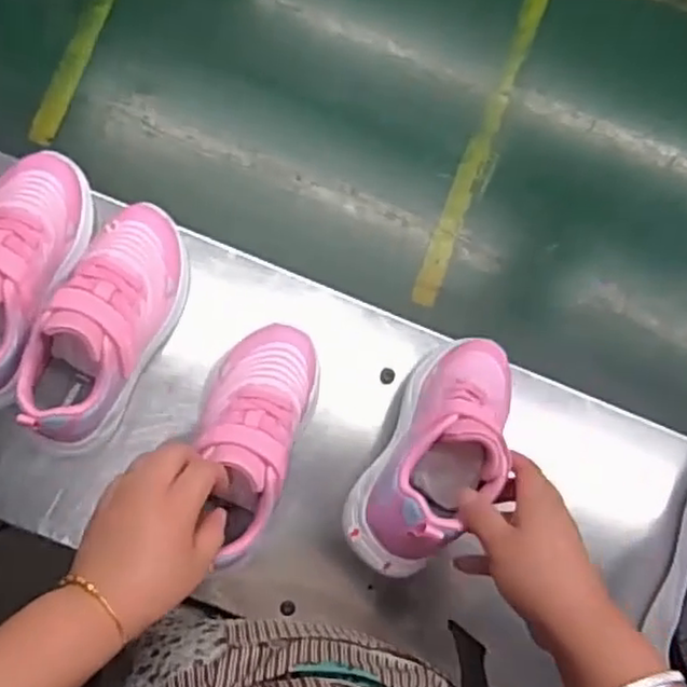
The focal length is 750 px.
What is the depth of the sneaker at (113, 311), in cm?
54.3
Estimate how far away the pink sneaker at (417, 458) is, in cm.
51.4
